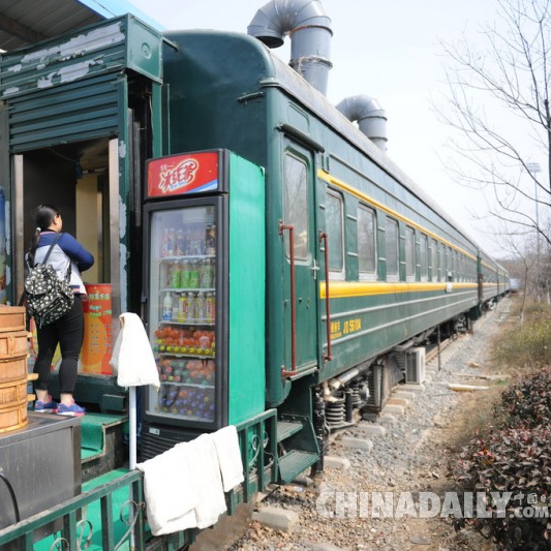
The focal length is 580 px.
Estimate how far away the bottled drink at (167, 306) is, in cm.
391.6
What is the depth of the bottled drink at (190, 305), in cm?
383.6
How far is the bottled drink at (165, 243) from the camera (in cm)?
385.5
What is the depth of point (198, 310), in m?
3.81
